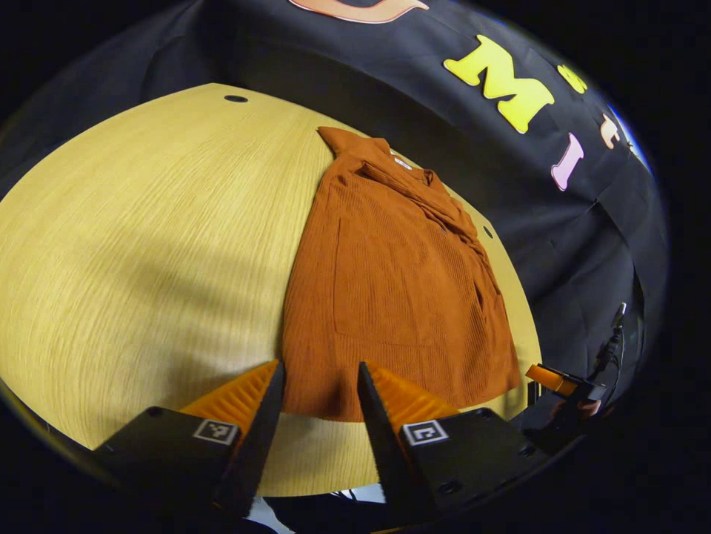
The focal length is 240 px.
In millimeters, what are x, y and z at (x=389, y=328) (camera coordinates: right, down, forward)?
(30, 59, 195)

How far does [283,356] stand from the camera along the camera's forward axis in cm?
13.5

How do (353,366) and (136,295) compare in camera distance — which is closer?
(136,295)

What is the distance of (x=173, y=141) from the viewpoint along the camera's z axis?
7.04 inches

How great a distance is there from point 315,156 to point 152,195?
0.242 m

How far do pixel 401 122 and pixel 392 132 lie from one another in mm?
43

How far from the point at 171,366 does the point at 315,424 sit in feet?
0.329

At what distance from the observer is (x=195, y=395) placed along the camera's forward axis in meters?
0.091

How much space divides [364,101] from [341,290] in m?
0.556

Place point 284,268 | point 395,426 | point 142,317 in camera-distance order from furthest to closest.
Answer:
point 284,268 → point 142,317 → point 395,426

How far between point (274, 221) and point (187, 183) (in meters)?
0.096

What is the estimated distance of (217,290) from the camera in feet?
0.448

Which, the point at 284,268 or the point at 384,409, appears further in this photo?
the point at 284,268

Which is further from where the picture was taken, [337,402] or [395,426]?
[337,402]

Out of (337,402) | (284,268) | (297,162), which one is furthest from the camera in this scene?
(297,162)

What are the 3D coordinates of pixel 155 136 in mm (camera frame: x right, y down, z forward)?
(-233, -185, 165)

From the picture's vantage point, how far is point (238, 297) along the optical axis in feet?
0.469

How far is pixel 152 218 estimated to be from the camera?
0.423ft

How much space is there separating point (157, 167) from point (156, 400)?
0.749 ft

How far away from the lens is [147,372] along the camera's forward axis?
8.0 cm

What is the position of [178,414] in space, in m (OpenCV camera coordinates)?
(-0.064, 0.063, 0.053)

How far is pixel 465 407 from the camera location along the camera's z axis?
0.197m

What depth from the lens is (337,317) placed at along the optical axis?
0.570ft
